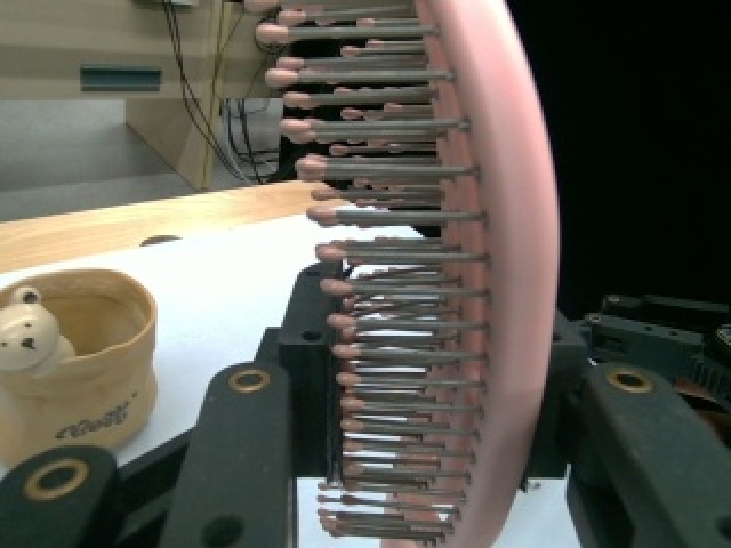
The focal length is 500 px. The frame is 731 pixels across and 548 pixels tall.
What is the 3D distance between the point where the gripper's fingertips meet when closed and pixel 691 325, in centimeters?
19.9

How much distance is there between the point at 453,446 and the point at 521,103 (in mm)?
53

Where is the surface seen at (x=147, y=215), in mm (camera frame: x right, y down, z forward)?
(-214, -57, 481)

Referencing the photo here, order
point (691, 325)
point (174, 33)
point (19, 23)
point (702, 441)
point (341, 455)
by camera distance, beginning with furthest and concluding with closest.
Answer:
point (174, 33) → point (19, 23) → point (691, 325) → point (341, 455) → point (702, 441)

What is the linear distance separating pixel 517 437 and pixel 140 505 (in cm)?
5.4

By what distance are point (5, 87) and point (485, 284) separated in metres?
1.475

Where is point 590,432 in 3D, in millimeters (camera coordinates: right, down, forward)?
(32, 22, 70)

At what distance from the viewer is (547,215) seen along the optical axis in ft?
0.213

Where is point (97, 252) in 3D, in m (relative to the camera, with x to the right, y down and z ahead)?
(-0.230, -0.019, 0.419)

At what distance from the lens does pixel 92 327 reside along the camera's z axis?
27.3 centimetres

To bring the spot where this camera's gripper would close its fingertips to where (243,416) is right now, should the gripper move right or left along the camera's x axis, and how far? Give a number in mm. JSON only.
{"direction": "left", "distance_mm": 24}

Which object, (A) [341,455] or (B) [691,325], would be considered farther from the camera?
(B) [691,325]

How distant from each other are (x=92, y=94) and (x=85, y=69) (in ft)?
0.218

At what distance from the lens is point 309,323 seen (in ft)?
0.287

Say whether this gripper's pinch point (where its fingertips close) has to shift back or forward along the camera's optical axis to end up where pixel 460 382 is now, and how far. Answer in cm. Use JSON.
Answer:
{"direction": "back", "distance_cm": 3.7}

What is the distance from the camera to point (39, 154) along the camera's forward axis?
5.266 feet

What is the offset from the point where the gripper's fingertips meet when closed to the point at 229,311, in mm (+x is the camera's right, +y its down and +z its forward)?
(-112, 21, 265)

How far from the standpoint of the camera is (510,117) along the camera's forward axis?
0.206 feet

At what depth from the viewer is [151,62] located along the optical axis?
1.371m

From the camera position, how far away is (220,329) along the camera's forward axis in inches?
14.23

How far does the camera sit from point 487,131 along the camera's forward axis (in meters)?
0.064

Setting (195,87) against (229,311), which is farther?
(195,87)

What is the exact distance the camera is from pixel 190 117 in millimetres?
1540

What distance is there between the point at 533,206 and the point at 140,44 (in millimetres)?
1534

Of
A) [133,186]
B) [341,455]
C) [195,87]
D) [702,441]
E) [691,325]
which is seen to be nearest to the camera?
[702,441]

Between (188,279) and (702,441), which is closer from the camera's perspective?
(702,441)

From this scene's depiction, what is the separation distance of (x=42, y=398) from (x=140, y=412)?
0.187 feet
